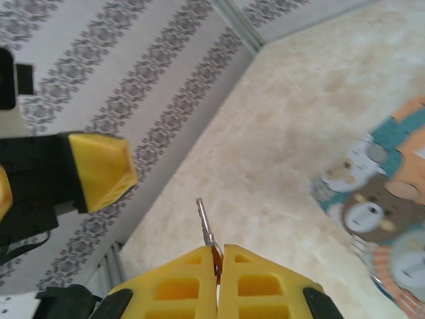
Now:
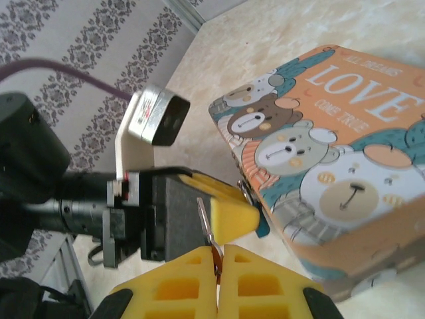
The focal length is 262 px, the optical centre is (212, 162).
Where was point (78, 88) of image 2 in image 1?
[140, 101]
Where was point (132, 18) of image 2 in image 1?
[196, 37]
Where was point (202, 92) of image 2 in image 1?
[266, 116]
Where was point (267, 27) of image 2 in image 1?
[343, 54]
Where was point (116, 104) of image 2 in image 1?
[172, 119]
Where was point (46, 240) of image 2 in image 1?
[94, 245]
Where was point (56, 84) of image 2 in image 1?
[120, 97]
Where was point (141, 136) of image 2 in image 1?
moved
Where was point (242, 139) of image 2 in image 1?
moved
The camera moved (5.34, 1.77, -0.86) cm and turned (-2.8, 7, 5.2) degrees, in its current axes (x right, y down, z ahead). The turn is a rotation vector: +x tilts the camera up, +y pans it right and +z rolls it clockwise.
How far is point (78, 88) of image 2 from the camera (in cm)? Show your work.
Match in image 1: (140, 101)
Lens distortion: small
With the camera's turn undone = (140, 101) rotated by (2.8, -7, -5.2) degrees = (97, 93)
Shift in x = 97 - 78 = 19 px
Pixels from centre = 97 - 212 = -115 px
Depth = (focal length × move right - pixels from centre × move ahead) / shift = (262 × 5.34 - (-115) × (-0.86)) / 19 = (1399.08 - 98.9) / 19 = 1300.18 / 19 = 68.4 cm
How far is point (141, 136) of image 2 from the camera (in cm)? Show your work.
Match in image 1: it moved, so can't triangulate
Depth by eye ≈ 19.4 cm
